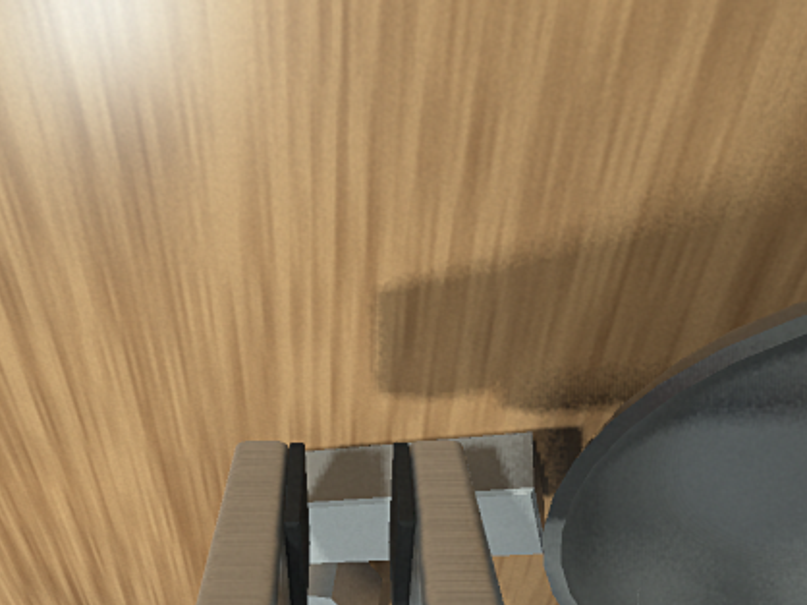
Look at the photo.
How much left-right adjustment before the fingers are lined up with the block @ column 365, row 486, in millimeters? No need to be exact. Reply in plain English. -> The TCP must translate sideways to align with the block @ column 365, row 486, by 3 mm to the right.
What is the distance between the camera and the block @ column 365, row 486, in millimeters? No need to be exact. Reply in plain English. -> The range from the camera to the block @ column 365, row 486 is 150 mm.
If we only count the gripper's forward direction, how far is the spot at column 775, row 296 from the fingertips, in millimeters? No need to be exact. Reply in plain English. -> Projected onto the approach axis, the distance from the fingertips to the spot at column 775, row 296 comes to 19 mm.
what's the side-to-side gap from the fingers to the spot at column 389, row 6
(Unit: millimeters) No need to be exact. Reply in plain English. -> To line the gripper up with the spot at column 389, row 6, it needs to move 5 mm to the right.
